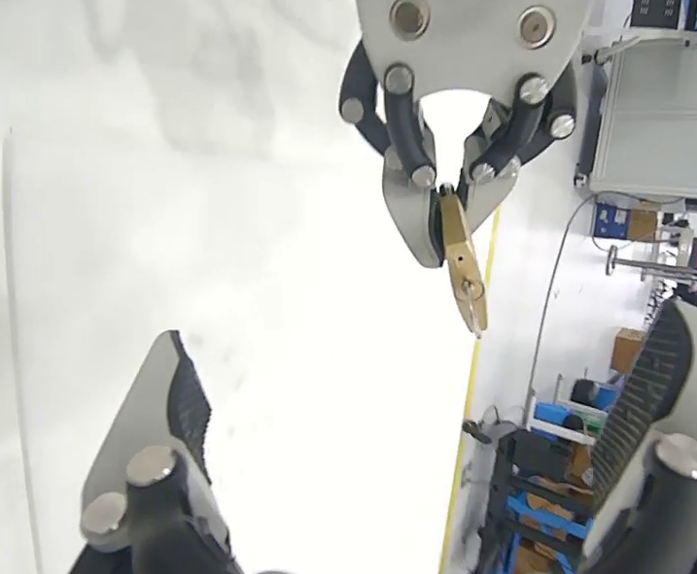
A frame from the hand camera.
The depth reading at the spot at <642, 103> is 8.8ft.
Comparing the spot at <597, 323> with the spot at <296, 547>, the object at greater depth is the spot at <597, 323>.
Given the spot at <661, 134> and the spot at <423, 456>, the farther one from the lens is the spot at <661, 134>.
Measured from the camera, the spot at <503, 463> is 7.7ft away.
